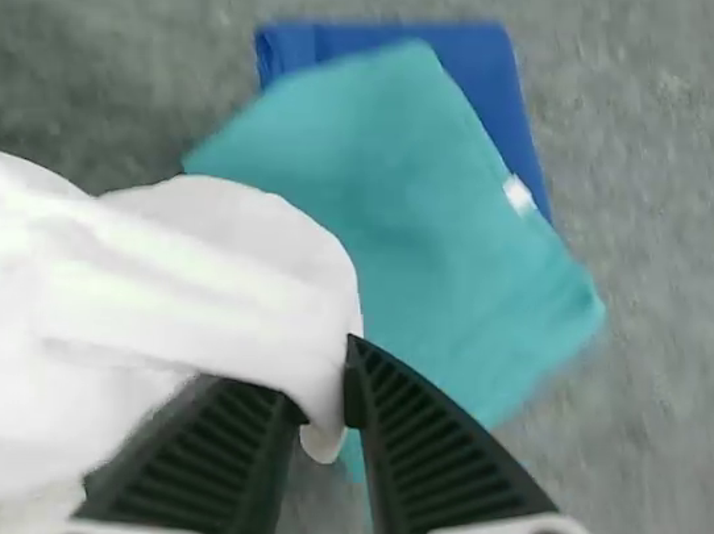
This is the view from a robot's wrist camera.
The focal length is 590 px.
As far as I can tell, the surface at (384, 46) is 29.0 centimetres from the camera.
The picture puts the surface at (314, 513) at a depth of 27.8 centimetres.
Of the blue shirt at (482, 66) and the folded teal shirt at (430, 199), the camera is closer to the folded teal shirt.
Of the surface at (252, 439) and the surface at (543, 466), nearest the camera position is the surface at (252, 439).
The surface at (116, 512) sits 8.0 centimetres from the camera.
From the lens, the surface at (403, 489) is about 9.0 centimetres away.
